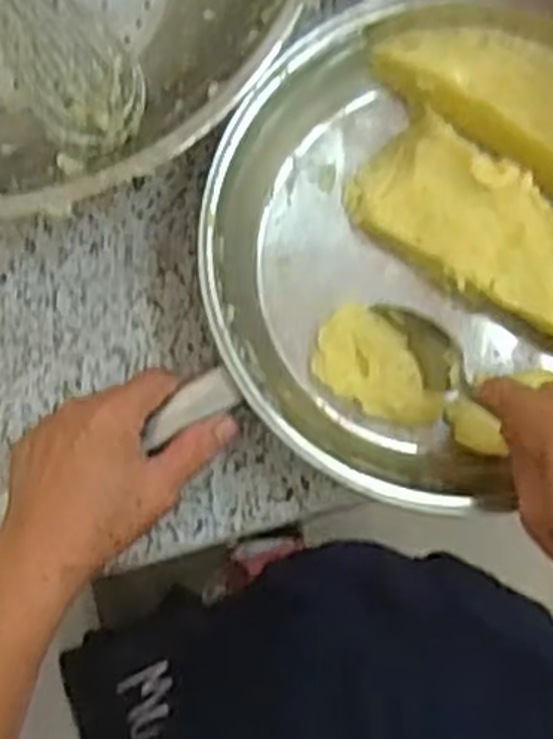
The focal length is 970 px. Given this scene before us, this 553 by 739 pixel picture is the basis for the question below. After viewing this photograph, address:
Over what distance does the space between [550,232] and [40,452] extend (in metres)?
0.291

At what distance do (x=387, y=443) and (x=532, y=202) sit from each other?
153 mm

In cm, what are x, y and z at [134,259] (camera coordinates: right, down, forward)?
(-8.6, -6.6, 58.1)

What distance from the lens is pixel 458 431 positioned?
21.82 inches

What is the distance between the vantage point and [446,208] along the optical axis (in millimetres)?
540

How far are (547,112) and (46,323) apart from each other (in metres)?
0.310

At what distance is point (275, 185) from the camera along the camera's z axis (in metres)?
0.572

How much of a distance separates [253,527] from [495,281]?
0.193 m

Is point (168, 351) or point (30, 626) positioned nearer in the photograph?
point (30, 626)

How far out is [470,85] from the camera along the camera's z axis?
0.546m

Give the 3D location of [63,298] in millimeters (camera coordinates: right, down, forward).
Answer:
(-129, -43, 578)

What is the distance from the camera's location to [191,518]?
0.564 meters

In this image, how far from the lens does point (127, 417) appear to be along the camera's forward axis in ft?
1.575

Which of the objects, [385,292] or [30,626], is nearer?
[30,626]

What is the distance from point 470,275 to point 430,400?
0.235 ft

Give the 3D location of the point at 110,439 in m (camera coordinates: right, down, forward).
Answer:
(-0.081, 0.034, 0.469)

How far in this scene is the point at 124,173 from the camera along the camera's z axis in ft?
1.497

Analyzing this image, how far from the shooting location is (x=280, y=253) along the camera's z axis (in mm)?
571

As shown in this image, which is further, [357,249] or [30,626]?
[357,249]

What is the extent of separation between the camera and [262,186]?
56.1 cm
